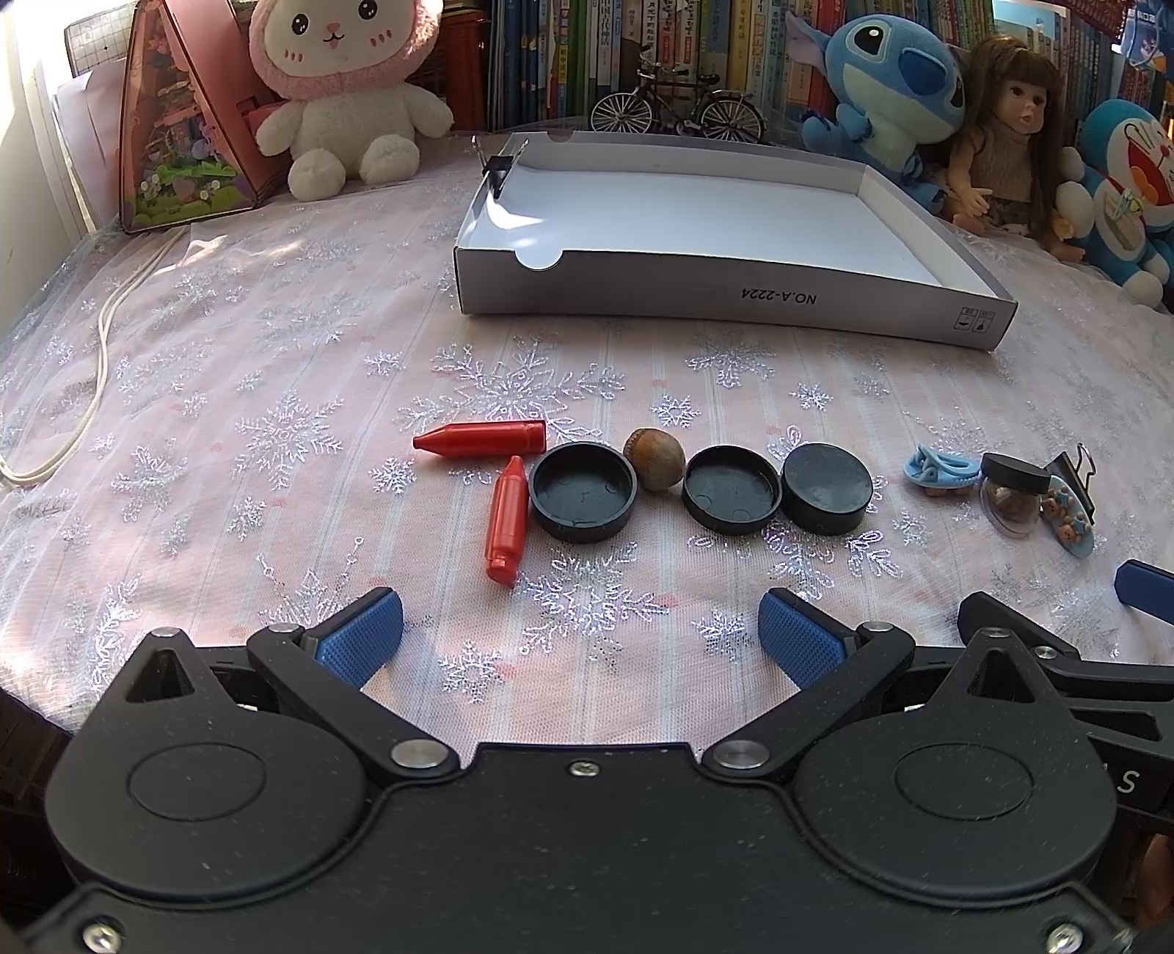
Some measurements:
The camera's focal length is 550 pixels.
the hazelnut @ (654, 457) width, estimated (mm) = 17
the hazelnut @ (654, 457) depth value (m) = 0.18
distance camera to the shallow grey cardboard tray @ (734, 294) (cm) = 23
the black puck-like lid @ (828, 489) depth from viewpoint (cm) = 17
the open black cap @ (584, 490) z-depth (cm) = 18
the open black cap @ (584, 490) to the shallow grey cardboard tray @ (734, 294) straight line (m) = 0.12
